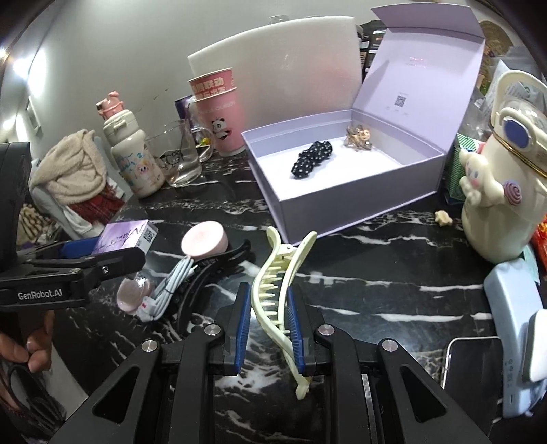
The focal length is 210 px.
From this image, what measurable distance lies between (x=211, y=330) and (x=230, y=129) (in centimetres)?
37.5

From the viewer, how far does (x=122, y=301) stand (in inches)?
7.31

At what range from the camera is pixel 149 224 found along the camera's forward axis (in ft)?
0.51

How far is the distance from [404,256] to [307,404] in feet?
0.51

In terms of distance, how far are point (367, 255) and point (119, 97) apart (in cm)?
106.9

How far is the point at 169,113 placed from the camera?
2.159ft

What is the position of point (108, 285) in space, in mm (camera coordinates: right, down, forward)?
(-224, 72, 224)

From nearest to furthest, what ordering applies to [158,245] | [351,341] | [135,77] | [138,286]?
[351,341] < [138,286] < [158,245] < [135,77]

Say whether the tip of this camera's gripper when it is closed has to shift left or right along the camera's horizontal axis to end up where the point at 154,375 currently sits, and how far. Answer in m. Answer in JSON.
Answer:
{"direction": "left", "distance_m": 0.039}

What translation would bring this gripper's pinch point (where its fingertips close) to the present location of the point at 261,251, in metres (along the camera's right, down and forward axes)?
(-0.010, -0.018, 0.085)

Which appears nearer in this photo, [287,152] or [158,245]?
[158,245]

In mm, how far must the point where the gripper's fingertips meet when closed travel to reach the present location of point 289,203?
76

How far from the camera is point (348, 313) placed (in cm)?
15.0

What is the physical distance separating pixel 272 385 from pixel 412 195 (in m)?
0.25

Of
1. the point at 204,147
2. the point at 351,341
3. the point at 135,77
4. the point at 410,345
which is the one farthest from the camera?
the point at 135,77

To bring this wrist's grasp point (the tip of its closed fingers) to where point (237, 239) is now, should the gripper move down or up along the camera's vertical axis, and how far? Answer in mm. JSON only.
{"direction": "up", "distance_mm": 29}

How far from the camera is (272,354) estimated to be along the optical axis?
140 mm

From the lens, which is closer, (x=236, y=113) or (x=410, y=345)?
(x=410, y=345)

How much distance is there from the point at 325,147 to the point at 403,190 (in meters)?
0.14

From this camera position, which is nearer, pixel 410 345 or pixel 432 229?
pixel 410 345

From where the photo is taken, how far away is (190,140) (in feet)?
1.05

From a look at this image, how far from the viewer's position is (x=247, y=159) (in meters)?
0.38

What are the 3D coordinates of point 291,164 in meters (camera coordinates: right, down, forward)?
(0.034, -0.109, 0.319)

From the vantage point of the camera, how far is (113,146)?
28.4 cm

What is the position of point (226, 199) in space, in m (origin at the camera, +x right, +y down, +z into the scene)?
(-0.062, -0.048, 0.295)

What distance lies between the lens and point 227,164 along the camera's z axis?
379 mm

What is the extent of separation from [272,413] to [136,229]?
177mm
